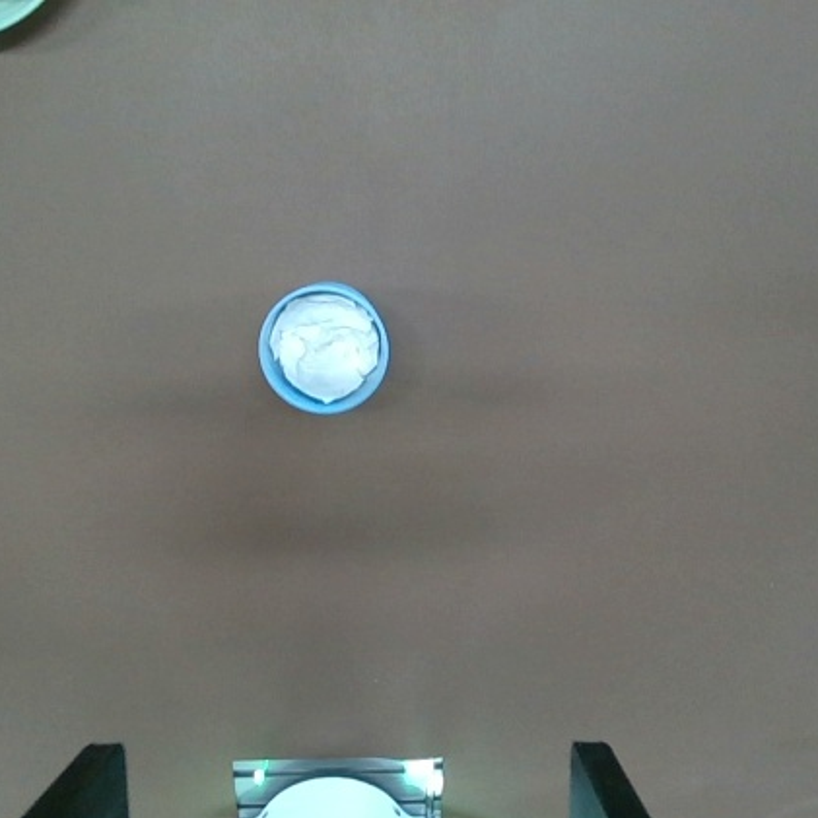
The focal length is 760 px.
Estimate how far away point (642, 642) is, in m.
0.665
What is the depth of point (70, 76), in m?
0.492
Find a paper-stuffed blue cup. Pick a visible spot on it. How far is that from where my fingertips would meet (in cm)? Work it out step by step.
Where the fingertips would meet: at (351, 759), depth ≈ 16.4 cm
Paper-stuffed blue cup: at (321, 339), depth ≈ 49.0 cm
Ahead = object depth - fingertip depth = 49.0 - 16.4 = 32.6 cm
Right of the fingertips ≈ -4.0 cm
Down from the fingertips ≈ -15.1 cm
Distance = √(ahead² + right² + down²) = √(32.6² + (-4.0)² + (-15.1)²) = 36.1 cm
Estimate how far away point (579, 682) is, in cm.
67.8
